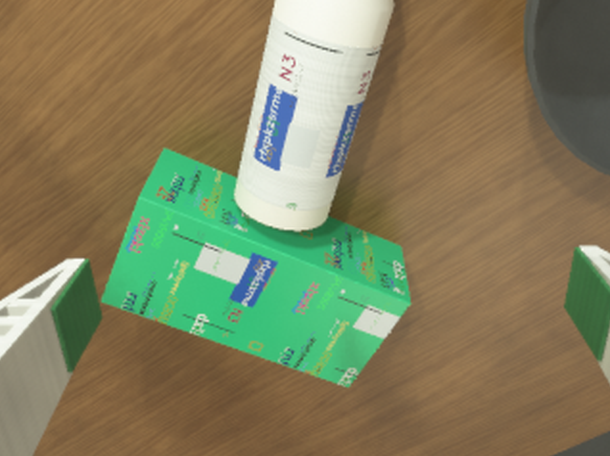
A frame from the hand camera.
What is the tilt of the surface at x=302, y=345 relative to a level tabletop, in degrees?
0 degrees
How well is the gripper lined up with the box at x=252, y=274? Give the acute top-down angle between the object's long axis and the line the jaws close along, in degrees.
27 degrees
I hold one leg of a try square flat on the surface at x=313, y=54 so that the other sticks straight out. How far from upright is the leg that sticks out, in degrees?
11 degrees
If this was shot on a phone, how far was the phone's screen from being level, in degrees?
33 degrees
